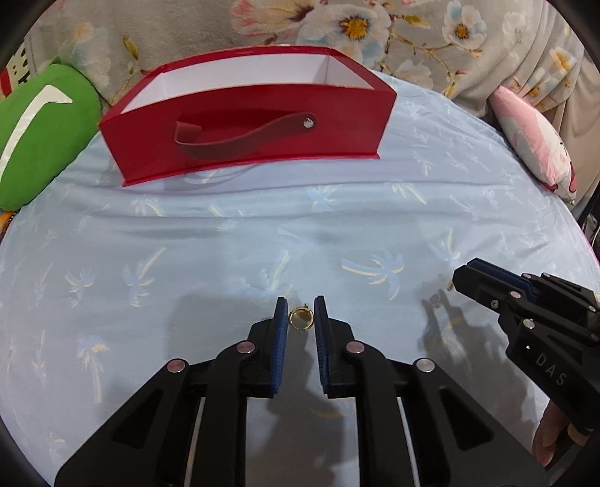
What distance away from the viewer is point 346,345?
0.077 metres

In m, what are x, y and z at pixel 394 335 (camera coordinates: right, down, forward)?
(0.063, 0.062, 0.136)

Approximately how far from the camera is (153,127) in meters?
0.175

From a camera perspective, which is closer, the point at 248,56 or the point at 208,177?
the point at 208,177

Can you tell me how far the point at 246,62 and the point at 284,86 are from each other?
0.807 ft

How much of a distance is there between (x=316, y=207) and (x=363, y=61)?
0.478 meters

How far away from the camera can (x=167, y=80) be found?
0.298m

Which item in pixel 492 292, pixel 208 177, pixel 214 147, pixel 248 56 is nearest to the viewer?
pixel 492 292

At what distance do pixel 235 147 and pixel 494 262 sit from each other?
0.940ft

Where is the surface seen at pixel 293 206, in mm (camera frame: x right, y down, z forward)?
(-6, -32, 200)

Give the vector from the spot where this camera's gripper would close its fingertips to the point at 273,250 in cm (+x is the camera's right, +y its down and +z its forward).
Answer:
(-1.9, -2.9, 4.1)

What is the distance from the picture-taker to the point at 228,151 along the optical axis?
0.201 metres

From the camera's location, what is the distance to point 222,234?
176 mm

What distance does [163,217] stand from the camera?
183 millimetres

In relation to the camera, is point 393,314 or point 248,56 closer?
point 393,314

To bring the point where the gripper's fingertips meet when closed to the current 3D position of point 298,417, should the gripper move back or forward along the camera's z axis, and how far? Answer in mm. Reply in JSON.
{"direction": "back", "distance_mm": 27}

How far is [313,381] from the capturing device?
11.7 cm

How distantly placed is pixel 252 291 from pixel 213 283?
0.096 ft

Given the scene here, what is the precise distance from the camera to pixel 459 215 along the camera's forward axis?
0.704 feet

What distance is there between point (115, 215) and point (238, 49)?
0.344 m

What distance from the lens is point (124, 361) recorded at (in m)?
0.107

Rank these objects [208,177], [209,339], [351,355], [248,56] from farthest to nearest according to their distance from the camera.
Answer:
1. [248,56]
2. [208,177]
3. [209,339]
4. [351,355]

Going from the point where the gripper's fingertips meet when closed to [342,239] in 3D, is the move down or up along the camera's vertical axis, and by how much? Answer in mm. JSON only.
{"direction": "up", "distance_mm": 38}

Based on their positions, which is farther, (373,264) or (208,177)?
(208,177)

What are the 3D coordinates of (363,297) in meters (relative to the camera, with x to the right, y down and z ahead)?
(0.044, 0.038, 0.153)

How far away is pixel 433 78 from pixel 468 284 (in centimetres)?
63.2

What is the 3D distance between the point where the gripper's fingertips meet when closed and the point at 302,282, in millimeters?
28
